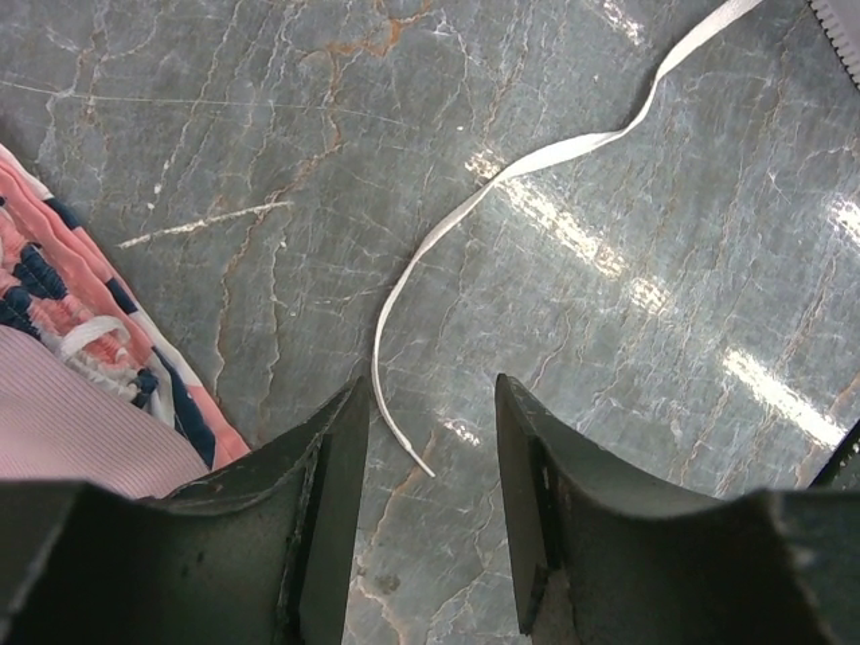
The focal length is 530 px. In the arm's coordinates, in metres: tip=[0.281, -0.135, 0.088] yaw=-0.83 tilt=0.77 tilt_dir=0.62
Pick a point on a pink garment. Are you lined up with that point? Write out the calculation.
Pink garment: at (63, 429)
Where the gripper would land, going straight down: (412, 347)
Offset right in the image: about -0.117 m
Offset up in the image: about -0.017 m
Image right, in the arm's axes = (cos(yaw), sin(yaw)) = (cos(-0.83), sin(-0.83)) = (0.675, -0.738)
Image up, in the arm's axes = (-sin(yaw), cos(yaw)) = (0.738, 0.675)
Move = offset right * image right + offset up * image up = -0.117 * (0.675, -0.738) + (-0.017) * (0.738, 0.675) = (-0.092, 0.075) m
Target = tip + move = (0.281, -0.135) + (-0.092, 0.075) = (0.189, -0.060) m
Length of the move = sqrt((-0.092)^2 + 0.075^2) = 0.119 m
Lined up (within 0.02 m)? 0.119 >= 0.02, so no
